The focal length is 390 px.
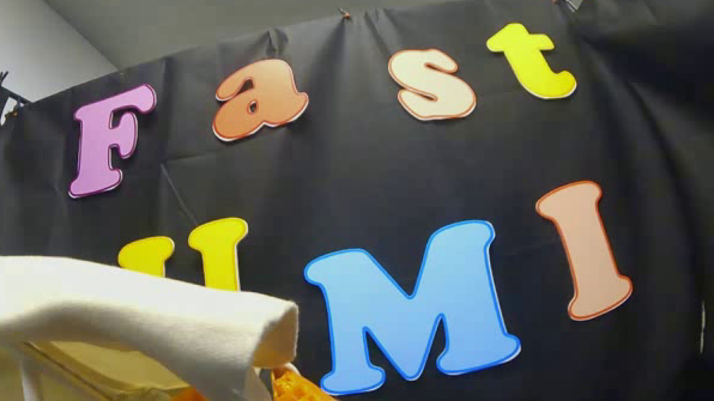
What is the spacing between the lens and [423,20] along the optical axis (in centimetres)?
93.3

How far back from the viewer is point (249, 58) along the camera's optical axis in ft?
2.977

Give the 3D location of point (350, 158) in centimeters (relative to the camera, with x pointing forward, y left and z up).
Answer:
(73.5, 1.1, 9.1)

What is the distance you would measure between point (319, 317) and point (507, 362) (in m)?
0.328

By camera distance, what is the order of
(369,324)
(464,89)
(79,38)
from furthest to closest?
(79,38) → (464,89) → (369,324)

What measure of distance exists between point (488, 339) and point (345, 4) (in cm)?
227.8

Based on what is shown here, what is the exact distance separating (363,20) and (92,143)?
81.7 centimetres

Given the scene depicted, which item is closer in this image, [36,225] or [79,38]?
[36,225]

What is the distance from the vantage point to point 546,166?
706 mm

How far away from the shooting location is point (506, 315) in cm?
58.3

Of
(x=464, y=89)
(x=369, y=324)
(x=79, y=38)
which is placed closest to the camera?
(x=369, y=324)

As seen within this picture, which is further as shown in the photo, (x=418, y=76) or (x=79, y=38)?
(x=79, y=38)

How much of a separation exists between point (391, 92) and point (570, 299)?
1.953 ft

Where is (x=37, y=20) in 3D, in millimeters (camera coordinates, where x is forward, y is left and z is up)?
(1445, 1802, 1265)

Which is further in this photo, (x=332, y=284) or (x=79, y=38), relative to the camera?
(x=79, y=38)

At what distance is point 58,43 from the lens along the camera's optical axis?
5.338 feet

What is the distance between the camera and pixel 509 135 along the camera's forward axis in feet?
2.446

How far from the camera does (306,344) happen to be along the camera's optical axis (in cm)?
57.0

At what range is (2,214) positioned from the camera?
667 millimetres

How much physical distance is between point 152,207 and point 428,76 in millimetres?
691

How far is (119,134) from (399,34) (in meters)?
0.777

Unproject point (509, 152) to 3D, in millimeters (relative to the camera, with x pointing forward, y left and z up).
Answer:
(726, -312, 104)

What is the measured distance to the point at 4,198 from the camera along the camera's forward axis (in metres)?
0.690
